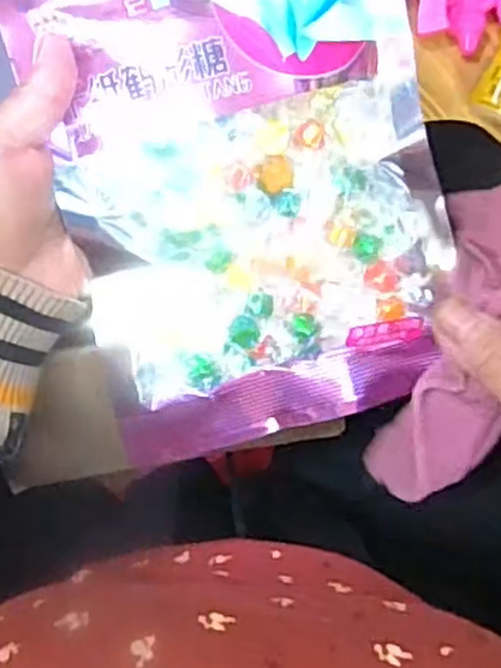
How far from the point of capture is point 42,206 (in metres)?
0.29

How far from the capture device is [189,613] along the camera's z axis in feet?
0.74

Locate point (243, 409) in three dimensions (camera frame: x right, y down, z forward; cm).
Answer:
(-0.4, 3.2, 34.1)

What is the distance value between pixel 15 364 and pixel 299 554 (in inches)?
5.43

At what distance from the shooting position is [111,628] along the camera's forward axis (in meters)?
0.22

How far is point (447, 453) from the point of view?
315 mm

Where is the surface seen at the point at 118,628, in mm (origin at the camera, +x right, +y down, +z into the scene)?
(-37, 80, 217)

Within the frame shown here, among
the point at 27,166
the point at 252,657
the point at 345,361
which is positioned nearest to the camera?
the point at 252,657

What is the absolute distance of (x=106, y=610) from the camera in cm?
22.2

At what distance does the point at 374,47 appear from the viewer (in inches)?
12.07

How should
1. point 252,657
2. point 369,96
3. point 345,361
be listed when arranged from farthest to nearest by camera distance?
1. point 345,361
2. point 369,96
3. point 252,657

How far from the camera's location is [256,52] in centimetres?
29.0

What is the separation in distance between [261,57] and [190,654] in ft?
0.69

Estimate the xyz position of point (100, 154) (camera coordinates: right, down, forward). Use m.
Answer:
(-0.063, -0.075, 0.307)

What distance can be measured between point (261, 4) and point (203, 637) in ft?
0.74

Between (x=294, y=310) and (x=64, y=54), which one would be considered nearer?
(x=64, y=54)

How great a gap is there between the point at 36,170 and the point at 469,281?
18.8 centimetres

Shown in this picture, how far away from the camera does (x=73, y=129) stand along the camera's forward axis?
0.978 feet

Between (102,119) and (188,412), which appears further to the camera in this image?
(188,412)

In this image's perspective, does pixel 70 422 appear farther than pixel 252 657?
Yes

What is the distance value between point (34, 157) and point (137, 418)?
11.9 cm

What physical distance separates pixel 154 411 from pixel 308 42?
6.54 inches

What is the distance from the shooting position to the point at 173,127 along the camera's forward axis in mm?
304
